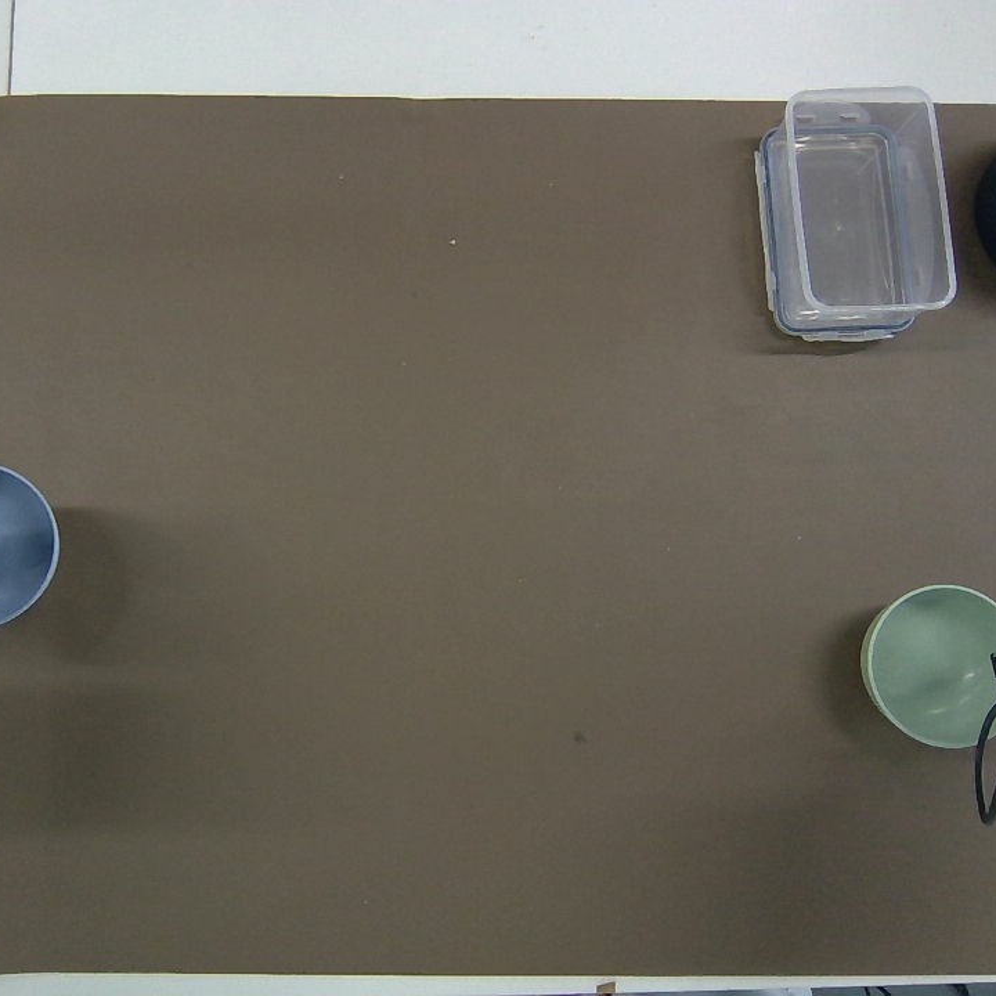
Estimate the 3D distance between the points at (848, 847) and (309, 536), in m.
0.542
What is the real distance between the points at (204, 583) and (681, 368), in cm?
47.8
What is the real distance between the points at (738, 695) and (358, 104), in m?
0.645
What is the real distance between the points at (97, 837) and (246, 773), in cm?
13.9
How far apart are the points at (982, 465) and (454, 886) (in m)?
0.603
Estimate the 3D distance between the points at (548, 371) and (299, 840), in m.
0.474
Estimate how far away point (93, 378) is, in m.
0.876
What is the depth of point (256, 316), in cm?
88.1
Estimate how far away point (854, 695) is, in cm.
83.4
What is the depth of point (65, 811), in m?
0.828
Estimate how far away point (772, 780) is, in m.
0.828
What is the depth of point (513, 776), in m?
0.835
